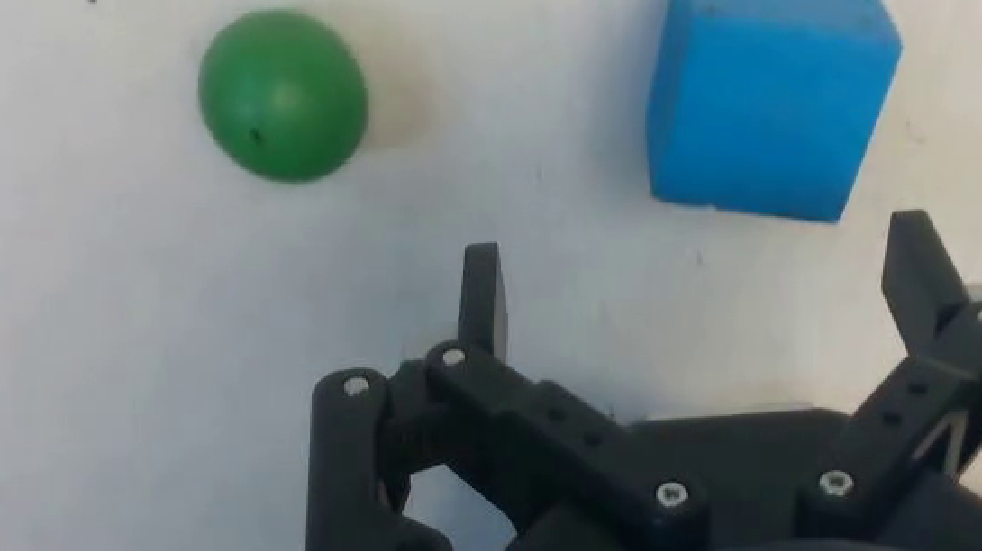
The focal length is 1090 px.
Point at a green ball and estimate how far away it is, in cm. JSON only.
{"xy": [283, 94], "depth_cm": 27.5}
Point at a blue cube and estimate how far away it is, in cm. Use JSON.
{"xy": [768, 83], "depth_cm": 25.6}
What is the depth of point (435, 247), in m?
0.348
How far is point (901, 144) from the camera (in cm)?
32.3
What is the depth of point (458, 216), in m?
0.341
